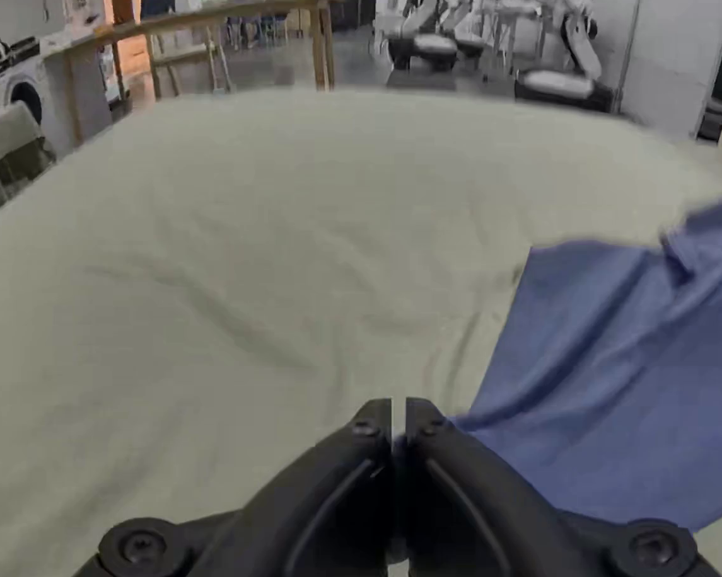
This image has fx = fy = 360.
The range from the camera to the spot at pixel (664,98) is 189 cm.
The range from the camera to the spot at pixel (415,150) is 56 cm.
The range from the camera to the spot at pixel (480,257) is 36 cm.
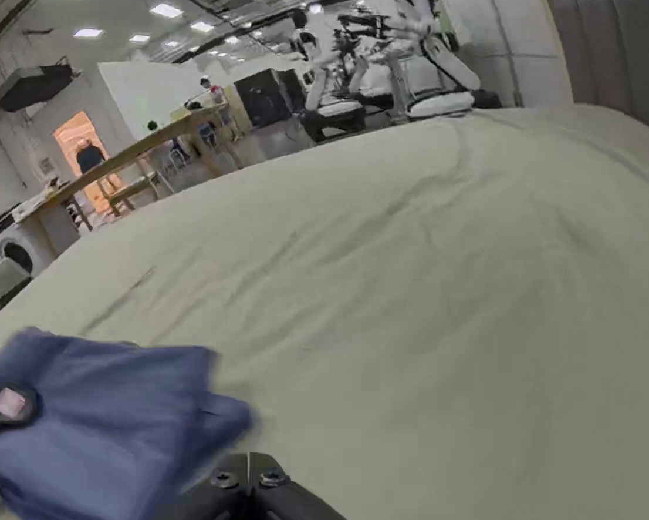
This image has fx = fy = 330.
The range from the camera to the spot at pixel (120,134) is 603 cm.
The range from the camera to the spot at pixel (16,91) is 406 cm.
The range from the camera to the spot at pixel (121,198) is 287 cm.
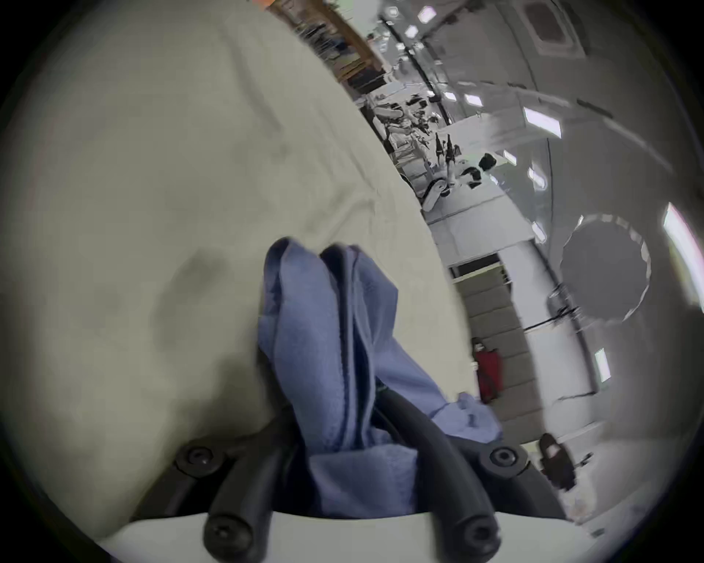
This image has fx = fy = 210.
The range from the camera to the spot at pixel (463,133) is 413 cm.
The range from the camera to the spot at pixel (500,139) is 390 cm.
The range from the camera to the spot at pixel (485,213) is 282 cm.
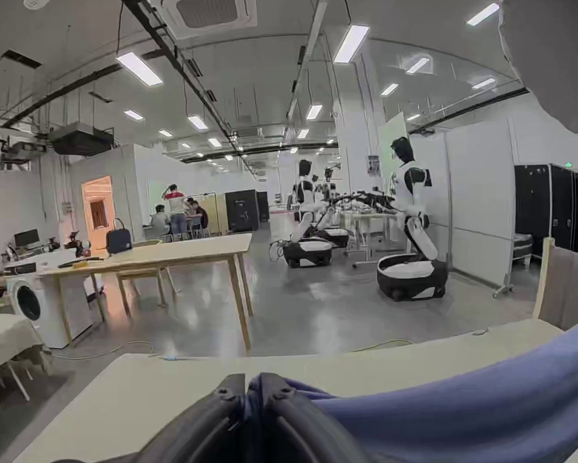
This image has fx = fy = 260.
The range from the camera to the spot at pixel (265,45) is 541 cm.
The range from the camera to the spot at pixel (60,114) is 478 cm.
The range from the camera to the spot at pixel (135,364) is 79 cm.
